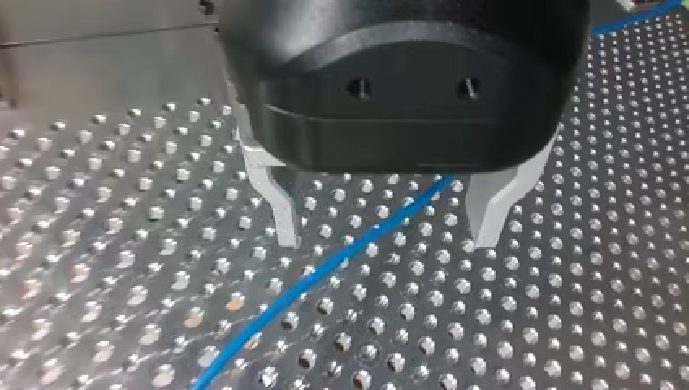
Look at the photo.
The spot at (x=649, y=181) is 0.0 centimetres above the table.
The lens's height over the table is 23.2 centimetres.
